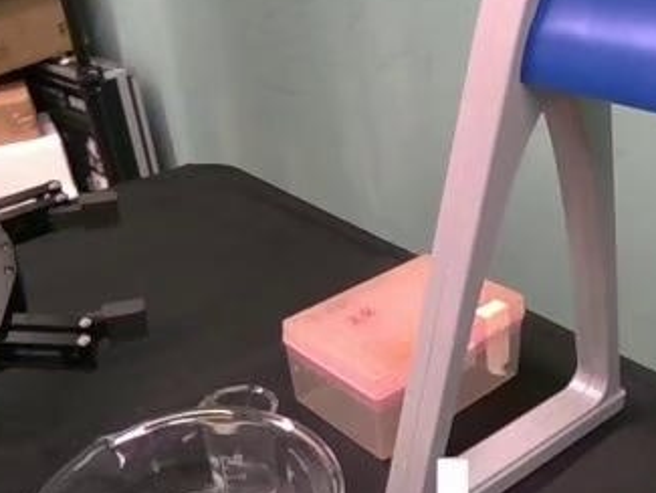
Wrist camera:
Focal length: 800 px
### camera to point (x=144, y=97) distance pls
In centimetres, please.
Maybe 171.6cm.

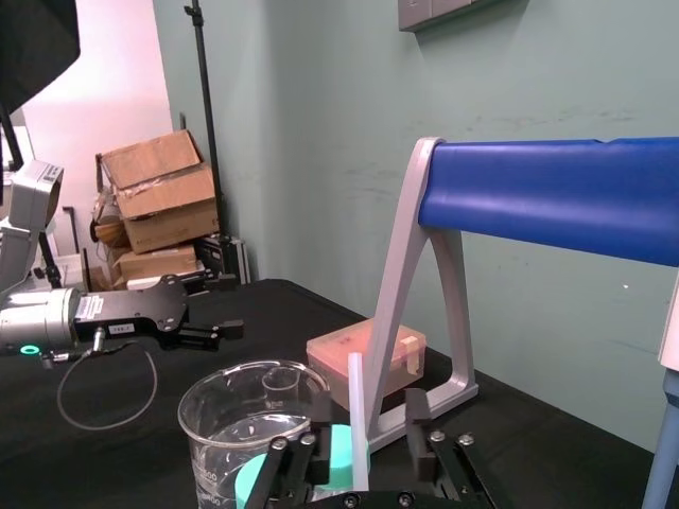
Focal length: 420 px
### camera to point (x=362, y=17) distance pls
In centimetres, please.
Maybe 93.6cm.

